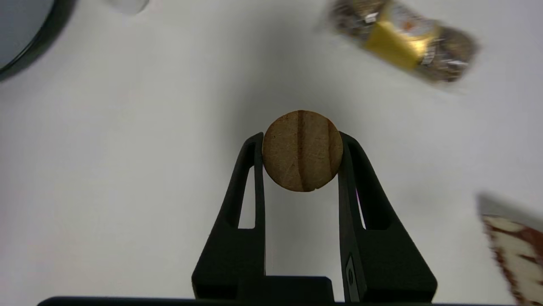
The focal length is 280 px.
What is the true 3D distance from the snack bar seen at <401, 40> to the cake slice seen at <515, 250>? About 19.0 centimeters.
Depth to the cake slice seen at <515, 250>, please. I'd say 21.8 centimeters.
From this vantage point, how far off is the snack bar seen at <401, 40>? About 22.0 centimeters from the camera.
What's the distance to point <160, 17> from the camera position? That's 26.5 centimeters.
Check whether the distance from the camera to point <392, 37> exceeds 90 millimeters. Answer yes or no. Yes.
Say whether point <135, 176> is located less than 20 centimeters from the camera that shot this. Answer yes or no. No.
